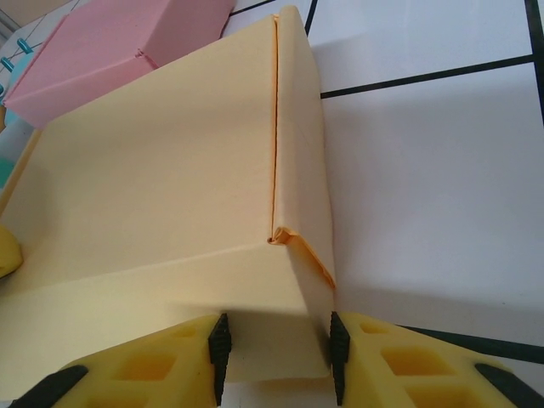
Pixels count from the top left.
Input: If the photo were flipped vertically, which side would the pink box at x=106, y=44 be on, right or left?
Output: left
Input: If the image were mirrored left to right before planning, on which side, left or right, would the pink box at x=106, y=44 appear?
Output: right
